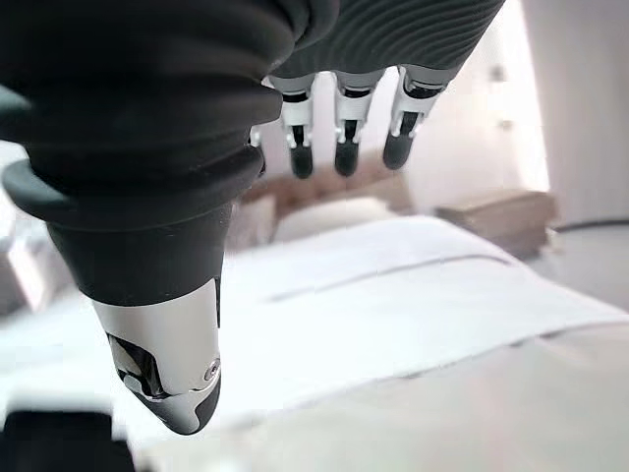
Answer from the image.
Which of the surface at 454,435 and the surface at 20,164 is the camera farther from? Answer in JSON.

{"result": "surface at 454,435"}

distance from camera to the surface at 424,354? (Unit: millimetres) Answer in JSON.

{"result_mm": 430}

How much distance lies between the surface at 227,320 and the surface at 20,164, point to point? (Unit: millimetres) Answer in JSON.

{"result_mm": 668}

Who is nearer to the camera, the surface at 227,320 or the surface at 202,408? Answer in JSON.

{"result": "surface at 202,408"}

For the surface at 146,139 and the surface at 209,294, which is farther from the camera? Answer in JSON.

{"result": "surface at 209,294"}

